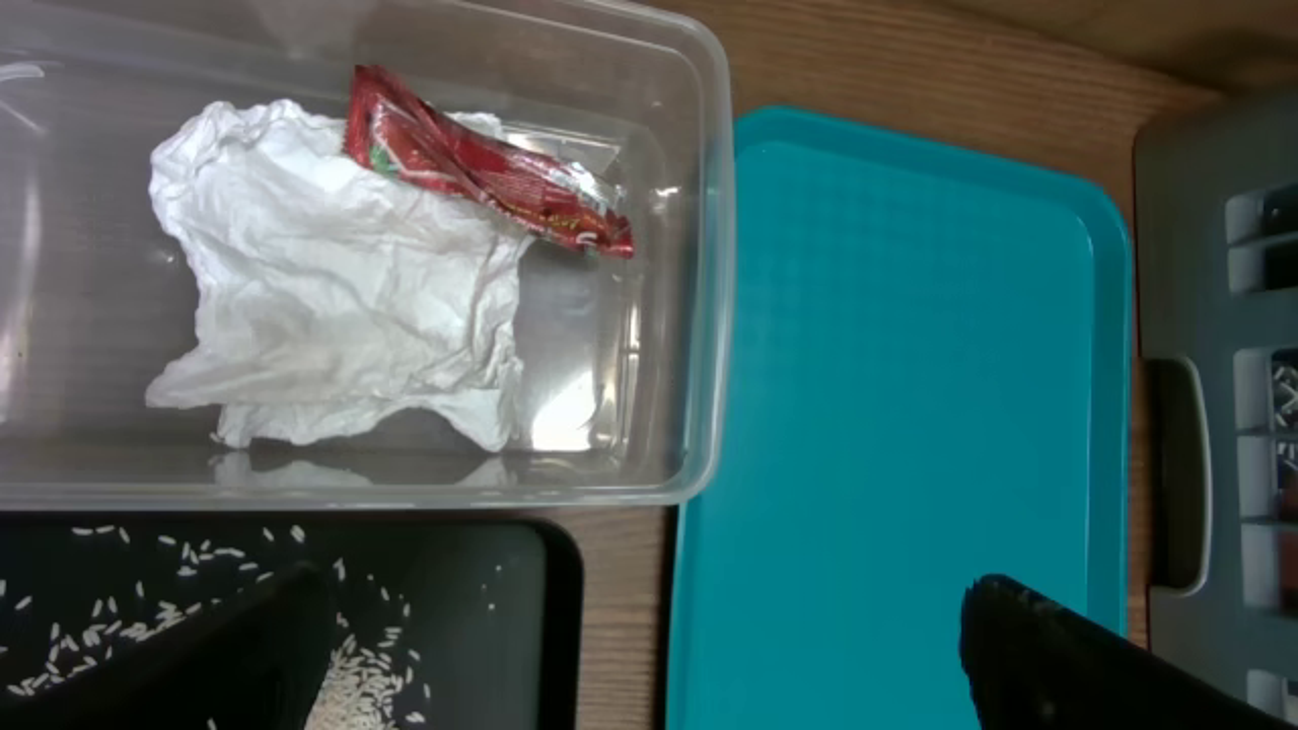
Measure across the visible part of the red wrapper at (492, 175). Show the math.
Physical size ≈ 13.1 cm
Opposite edges: (351, 106), (631, 244)
Size in pixels = sqrt((631 - 351)^2 + (244 - 106)^2) = 312 px
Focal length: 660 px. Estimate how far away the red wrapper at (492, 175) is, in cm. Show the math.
Depth = focal length * physical size / size in pixels = 660 * 13.1 / 312 = 27.7 cm
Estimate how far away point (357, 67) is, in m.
0.268
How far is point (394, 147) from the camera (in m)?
0.283
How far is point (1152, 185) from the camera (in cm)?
45.3
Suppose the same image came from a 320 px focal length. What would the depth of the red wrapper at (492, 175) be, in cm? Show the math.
Depth = focal length * physical size / size in pixels = 320 * 13.1 / 312 = 13.4 cm
